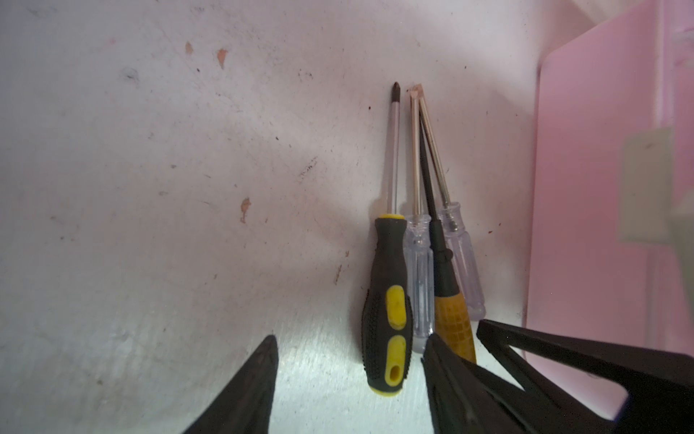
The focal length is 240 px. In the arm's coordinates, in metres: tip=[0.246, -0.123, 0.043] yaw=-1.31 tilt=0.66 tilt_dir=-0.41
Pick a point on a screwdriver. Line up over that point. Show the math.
Screwdriver: at (386, 315)
Spot straight below the gripper: (317, 320)
Gap right in the picture ≈ 0.028 m
Gap up in the picture ≈ 0.005 m
Picture right, in the arm's axes = (cos(yaw), sin(yaw)) = (cos(-1.31), sin(-1.31)) = (0.258, -0.966)
Picture up, in the arm's axes = (-sin(yaw), cos(yaw)) = (0.966, 0.258)
Move = gap right × picture right + gap up × picture up = 0.028 × (0.258, -0.966) + 0.005 × (0.966, 0.258) = (0.012, -0.026) m
Target = tip + move = (0.246, -0.123) + (0.012, -0.026) = (0.258, -0.149) m
Distance to move = √(0.012² + (-0.026)²) = 0.029 m
Lined up already (within 0.02 m)? 0.029 ≥ 0.02, so no
